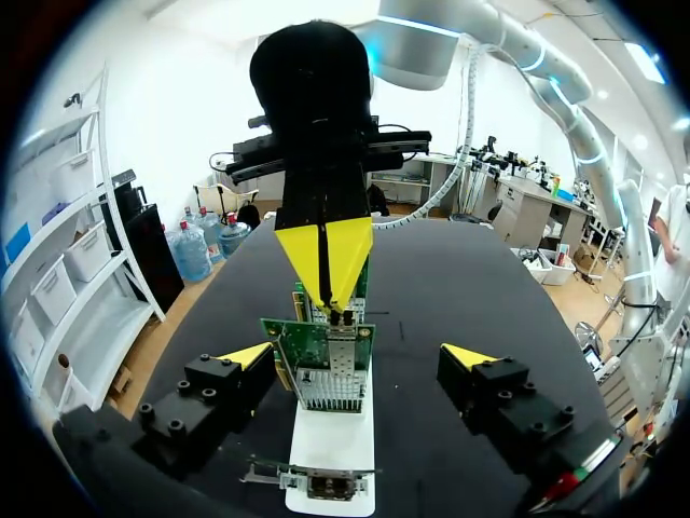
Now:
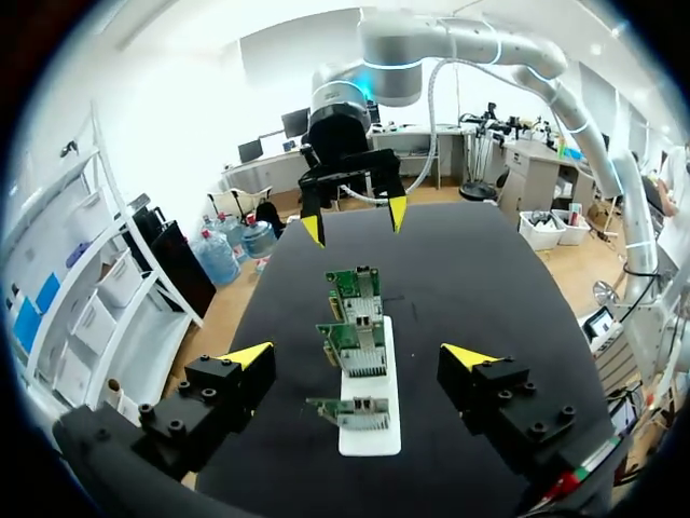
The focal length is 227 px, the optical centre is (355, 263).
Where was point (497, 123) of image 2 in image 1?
[495, 157]
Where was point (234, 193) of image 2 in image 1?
[219, 189]
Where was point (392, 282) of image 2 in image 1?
[378, 295]
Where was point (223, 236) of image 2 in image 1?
[201, 231]
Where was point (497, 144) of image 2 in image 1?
[492, 178]
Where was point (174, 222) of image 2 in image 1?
[154, 205]
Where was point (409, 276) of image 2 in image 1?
[396, 289]
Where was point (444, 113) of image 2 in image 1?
[442, 144]
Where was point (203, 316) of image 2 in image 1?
[166, 311]
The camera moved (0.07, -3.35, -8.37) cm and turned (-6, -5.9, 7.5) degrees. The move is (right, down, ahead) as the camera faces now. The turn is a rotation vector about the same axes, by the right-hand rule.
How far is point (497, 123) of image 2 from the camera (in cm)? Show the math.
In image 1: (495, 157)
Lens distortion: too large to triangulate
Depth by eye ≈ 145.0 cm
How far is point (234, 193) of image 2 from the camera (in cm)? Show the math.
In image 1: (219, 189)
Lens distortion: too large to triangulate
Depth by eye ≈ 173.1 cm
